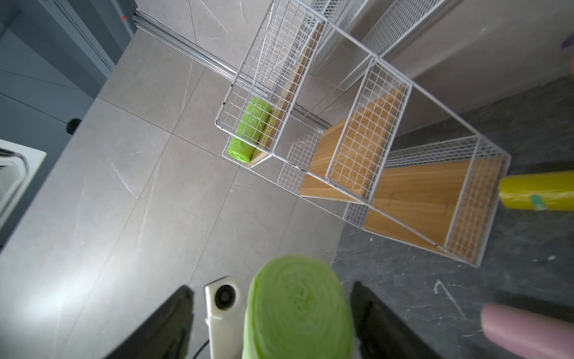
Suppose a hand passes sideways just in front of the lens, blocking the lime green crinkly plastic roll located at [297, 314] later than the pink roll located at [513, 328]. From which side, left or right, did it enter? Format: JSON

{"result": "right"}

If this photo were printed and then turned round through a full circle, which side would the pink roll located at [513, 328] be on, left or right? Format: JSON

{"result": "right"}

